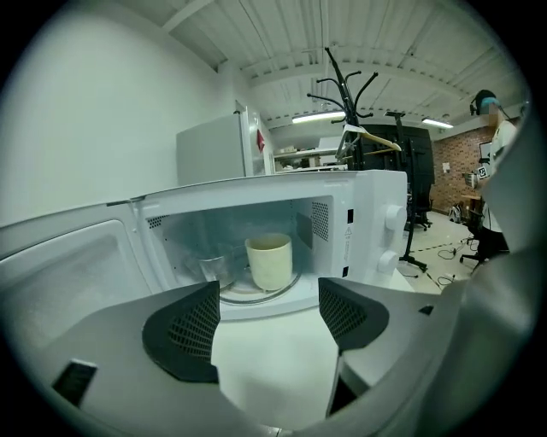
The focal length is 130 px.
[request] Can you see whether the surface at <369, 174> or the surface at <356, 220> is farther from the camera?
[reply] The surface at <356, 220> is deeper.
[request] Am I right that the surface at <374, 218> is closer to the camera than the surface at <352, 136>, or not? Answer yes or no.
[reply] Yes
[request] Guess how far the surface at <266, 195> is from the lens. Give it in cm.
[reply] Depth: 16 centimetres.
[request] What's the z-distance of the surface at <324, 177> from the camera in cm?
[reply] Around 17 centimetres.
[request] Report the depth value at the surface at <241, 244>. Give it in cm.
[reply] Roughly 43 centimetres from the viewpoint.
